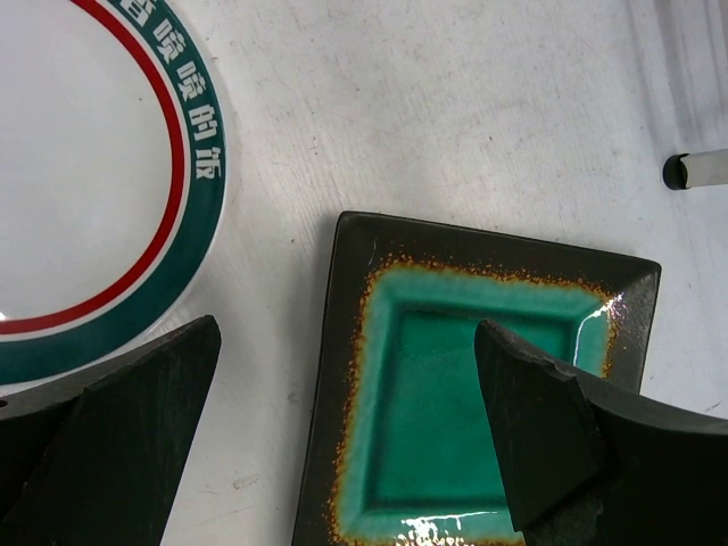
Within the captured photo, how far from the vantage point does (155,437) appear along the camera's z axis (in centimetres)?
10.5

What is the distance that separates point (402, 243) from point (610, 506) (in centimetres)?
16.8

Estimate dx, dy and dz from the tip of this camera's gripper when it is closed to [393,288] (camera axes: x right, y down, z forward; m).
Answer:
(0.021, -0.012, 0.087)

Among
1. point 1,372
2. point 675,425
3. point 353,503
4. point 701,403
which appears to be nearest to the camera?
point 675,425

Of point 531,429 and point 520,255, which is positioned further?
point 520,255

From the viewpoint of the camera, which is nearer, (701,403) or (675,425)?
(675,425)

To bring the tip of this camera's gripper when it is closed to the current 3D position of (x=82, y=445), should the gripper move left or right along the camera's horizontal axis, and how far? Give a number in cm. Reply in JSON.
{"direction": "left", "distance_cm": 4.4}

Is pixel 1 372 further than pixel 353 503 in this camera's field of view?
No

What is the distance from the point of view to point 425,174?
0.816 ft

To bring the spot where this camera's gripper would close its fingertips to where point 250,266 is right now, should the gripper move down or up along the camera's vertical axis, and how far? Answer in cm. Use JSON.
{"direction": "up", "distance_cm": 2.3}

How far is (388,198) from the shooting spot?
0.245 meters

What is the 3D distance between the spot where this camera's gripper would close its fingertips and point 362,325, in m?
0.083

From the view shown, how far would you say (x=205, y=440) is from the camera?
0.234m

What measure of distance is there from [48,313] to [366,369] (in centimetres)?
15.4

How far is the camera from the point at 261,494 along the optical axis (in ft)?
0.805

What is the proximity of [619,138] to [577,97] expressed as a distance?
40mm

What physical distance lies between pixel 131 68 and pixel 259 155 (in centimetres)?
6.7

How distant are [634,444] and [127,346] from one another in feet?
0.703

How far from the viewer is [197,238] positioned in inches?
8.48

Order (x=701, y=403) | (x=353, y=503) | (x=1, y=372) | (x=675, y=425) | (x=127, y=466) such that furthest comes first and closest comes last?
1. (x=701, y=403)
2. (x=353, y=503)
3. (x=1, y=372)
4. (x=127, y=466)
5. (x=675, y=425)

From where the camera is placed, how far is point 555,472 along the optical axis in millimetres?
89

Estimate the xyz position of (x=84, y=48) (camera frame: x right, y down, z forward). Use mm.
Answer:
(-123, -102, 194)

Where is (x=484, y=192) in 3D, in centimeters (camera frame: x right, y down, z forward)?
(7.0, -5.1, 25.9)

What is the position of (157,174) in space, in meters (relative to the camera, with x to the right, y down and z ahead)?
(-0.096, -0.049, 0.207)

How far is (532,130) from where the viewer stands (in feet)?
0.861

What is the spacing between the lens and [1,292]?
19.6cm

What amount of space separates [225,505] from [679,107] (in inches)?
14.57
